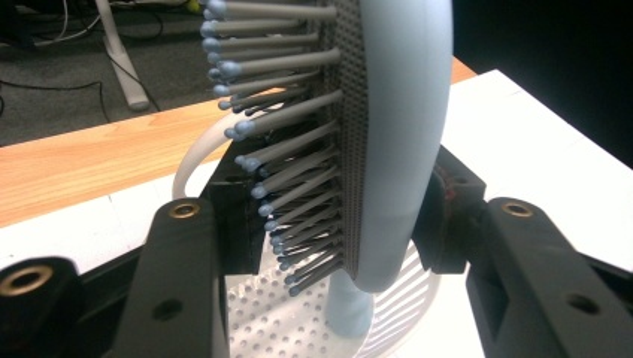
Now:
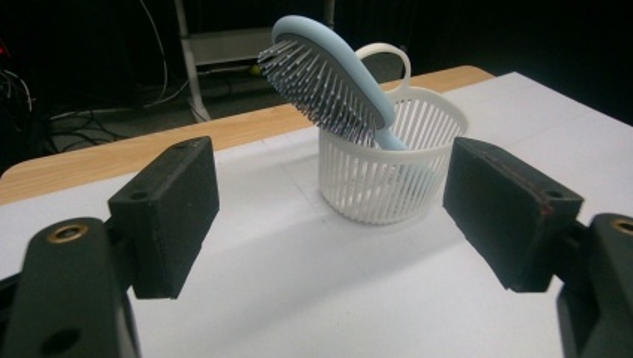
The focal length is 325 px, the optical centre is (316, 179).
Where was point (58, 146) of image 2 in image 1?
out of view
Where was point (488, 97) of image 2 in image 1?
[463, 109]
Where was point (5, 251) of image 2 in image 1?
out of view
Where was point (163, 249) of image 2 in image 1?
on the gripper
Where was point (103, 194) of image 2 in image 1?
out of view
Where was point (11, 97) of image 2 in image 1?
out of view
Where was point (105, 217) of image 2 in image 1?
out of view
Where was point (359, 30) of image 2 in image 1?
out of view
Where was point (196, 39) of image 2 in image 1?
out of view
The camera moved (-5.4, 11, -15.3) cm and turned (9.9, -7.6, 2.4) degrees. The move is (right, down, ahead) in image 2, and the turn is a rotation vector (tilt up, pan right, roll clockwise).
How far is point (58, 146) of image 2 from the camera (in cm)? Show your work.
In image 1: out of view, so can't triangulate
Estimated depth ~ 140.8 cm
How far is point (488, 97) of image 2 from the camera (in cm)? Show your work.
In image 1: (463, 109)
Lens distortion: small
Corrected for the turn = (463, 109) rotated by (-9.9, 7.6, -2.4) degrees = (512, 156)
Parallax in y = 156 - 97 = 59 px
Pixels from centre = 156 - 179 = -23 px
Depth = (focal length * move down - pixels from centre * move ahead) / parallax = (325 * 11 - (-23) * (-15.3)) / 59 = (3575 - 351.9) / 59 = 3223.1 / 59 = 54.6 cm
